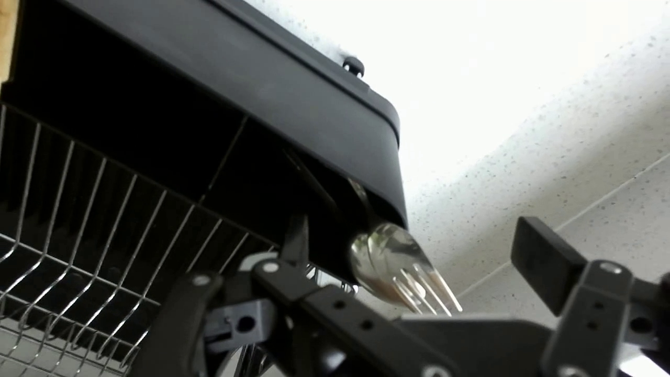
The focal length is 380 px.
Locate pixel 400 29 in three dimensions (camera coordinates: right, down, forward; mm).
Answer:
(51, -132, 316)

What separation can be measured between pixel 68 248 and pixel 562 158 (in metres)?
0.48

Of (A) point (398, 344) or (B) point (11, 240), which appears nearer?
(A) point (398, 344)

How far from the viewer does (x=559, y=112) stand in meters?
0.34

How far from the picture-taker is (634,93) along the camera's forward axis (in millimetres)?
331

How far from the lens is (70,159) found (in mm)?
308

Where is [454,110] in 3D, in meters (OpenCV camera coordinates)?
(0.106, -0.073, 0.351)

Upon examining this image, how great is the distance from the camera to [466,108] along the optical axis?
1.146 ft

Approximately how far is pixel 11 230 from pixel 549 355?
45.1cm

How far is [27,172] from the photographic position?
320 millimetres

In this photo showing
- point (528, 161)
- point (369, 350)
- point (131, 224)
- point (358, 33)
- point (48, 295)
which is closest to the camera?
point (369, 350)

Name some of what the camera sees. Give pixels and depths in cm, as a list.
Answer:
- black caddy [314, 107]: 20.8 cm

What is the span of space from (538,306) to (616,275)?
311mm

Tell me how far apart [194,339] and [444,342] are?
5.6 cm

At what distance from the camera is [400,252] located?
0.586 feet

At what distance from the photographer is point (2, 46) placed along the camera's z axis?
154 millimetres

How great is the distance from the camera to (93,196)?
1.067 ft
